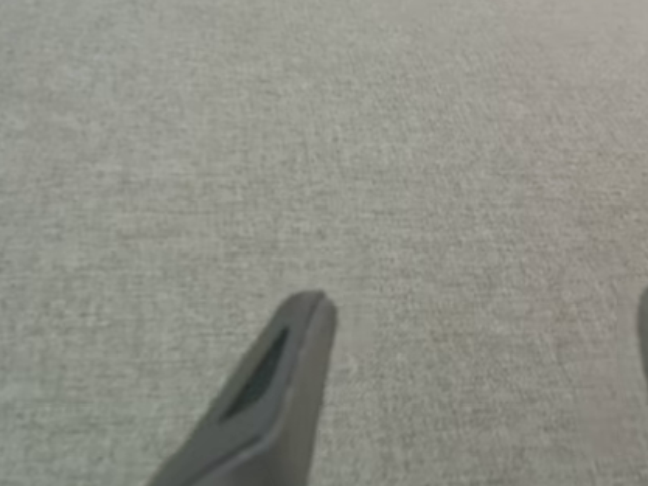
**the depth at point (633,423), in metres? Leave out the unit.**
0.140

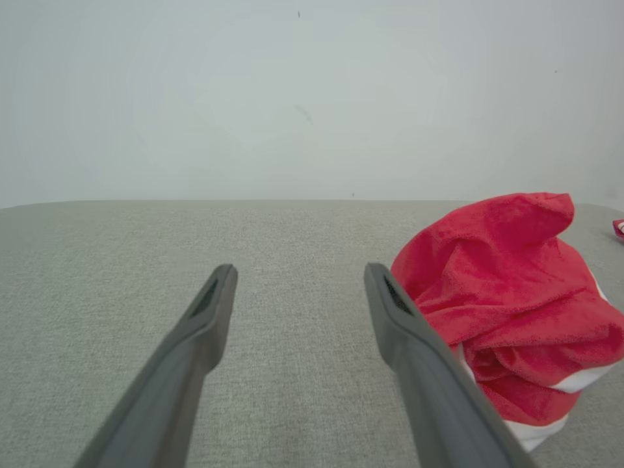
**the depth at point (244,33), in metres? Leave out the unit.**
0.530

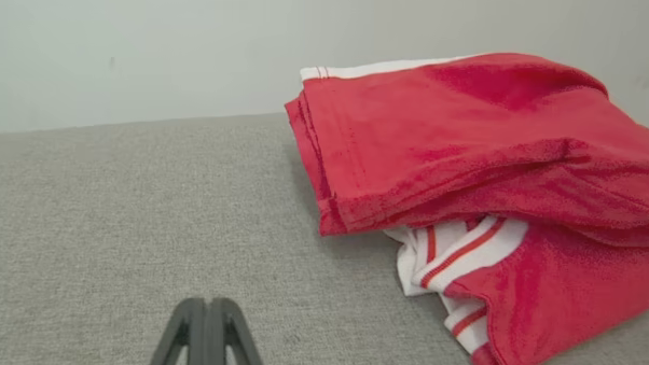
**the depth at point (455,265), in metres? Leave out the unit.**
0.225

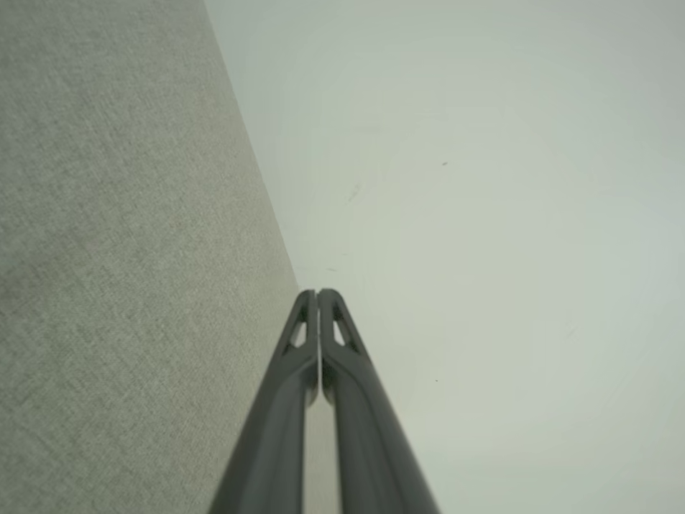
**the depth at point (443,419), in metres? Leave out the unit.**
0.967

